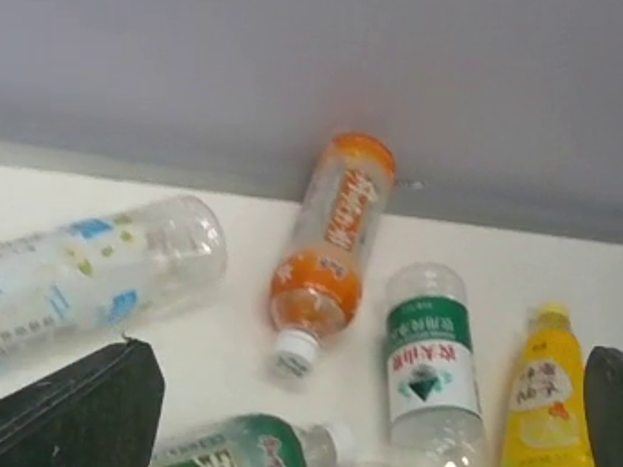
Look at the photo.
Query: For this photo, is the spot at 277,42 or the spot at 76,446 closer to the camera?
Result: the spot at 76,446
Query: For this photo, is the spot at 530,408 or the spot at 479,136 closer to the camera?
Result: the spot at 530,408
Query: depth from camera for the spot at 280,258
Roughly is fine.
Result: ~607 mm
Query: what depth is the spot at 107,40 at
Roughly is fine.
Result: ~543 mm
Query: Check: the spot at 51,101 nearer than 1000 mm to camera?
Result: yes
